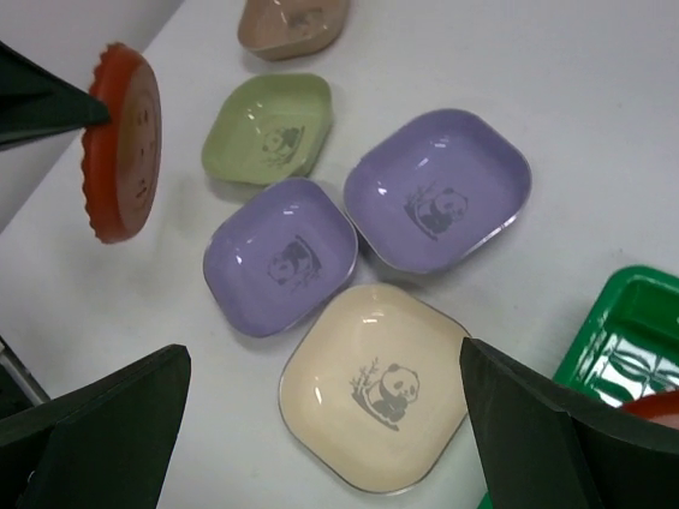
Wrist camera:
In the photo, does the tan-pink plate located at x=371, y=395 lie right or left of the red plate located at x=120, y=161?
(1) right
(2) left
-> 1
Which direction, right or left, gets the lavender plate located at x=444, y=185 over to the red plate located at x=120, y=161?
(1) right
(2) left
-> 2
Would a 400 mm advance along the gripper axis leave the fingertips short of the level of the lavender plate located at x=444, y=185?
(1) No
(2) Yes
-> 1
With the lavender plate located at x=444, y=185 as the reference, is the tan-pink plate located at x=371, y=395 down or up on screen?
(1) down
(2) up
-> 1
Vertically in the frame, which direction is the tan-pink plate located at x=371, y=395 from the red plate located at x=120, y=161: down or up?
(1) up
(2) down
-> 2
